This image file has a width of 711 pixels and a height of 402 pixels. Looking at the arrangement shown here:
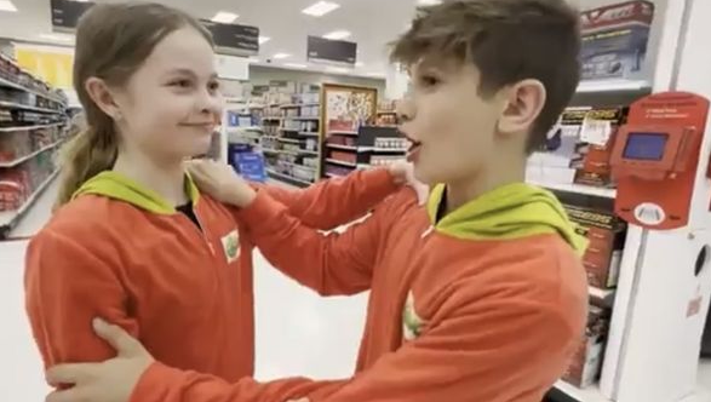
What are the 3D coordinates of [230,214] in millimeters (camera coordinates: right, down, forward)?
(-260, 29, 1000)

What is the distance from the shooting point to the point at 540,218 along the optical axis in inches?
25.6

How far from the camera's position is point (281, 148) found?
10.9 meters

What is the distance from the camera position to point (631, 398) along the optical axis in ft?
6.74

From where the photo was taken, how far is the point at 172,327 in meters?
0.76

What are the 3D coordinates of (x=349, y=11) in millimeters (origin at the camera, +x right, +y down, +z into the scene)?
(-140, -3883, 10071)

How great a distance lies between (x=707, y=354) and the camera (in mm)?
2649

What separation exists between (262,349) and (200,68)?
85.4 inches

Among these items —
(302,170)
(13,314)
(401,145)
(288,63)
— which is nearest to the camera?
(13,314)

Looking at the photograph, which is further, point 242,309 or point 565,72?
point 242,309

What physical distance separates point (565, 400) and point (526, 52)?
6.58 ft

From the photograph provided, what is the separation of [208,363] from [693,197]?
1.80 m

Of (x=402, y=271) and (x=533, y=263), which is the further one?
(x=402, y=271)

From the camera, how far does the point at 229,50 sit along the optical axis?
8521 mm

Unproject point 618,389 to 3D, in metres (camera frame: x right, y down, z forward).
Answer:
(1.09, 0.79, 2.09)

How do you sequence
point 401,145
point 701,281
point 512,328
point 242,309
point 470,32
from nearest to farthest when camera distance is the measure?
point 512,328
point 470,32
point 242,309
point 701,281
point 401,145

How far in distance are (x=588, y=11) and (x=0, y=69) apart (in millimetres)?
5337

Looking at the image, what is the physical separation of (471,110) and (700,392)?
2249 mm

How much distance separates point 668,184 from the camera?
1822mm

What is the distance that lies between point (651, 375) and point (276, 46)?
47.1 ft

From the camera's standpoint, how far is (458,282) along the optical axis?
0.62 m

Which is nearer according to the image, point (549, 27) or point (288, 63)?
point (549, 27)

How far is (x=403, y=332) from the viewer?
753mm
